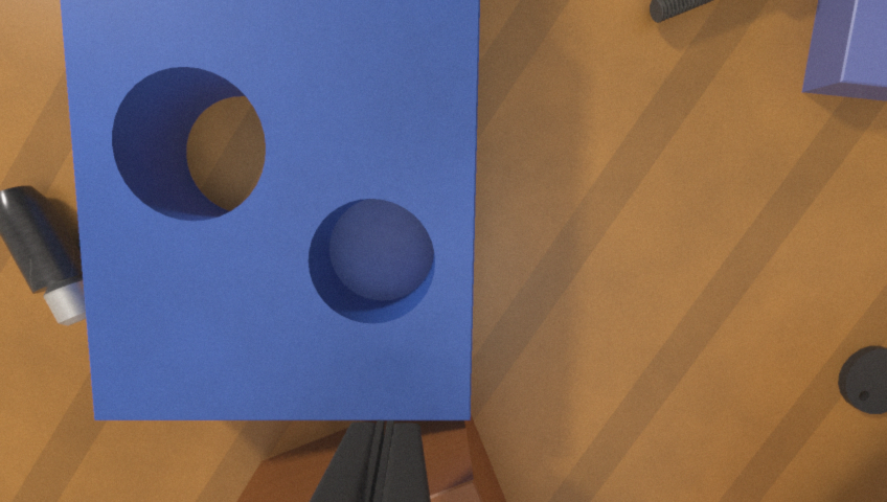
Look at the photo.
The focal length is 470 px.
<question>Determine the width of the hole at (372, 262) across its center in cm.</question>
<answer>3.5</answer>
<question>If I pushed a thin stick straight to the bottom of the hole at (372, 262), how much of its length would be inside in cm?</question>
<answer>2.9</answer>
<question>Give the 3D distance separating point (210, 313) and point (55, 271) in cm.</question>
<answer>6.5</answer>
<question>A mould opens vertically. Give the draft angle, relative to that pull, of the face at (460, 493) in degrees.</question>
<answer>88</answer>
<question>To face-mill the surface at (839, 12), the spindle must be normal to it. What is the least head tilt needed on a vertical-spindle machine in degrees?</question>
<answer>90</answer>
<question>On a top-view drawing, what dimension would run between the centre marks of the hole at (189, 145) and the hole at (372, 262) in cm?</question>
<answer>5.8</answer>
